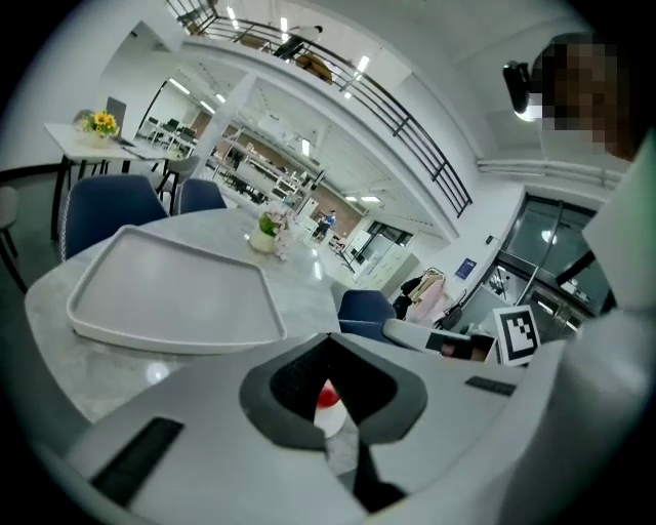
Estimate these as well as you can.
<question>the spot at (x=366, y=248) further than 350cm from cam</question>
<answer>Yes</answer>
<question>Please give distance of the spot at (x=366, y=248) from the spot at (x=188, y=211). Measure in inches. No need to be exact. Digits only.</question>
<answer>220</answer>
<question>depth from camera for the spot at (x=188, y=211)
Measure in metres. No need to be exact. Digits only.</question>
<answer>0.51</answer>
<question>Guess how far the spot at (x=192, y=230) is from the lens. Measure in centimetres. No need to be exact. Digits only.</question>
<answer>41</answer>
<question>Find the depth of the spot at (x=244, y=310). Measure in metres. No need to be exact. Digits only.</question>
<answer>0.31</answer>
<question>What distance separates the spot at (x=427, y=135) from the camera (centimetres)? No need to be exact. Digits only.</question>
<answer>235</answer>
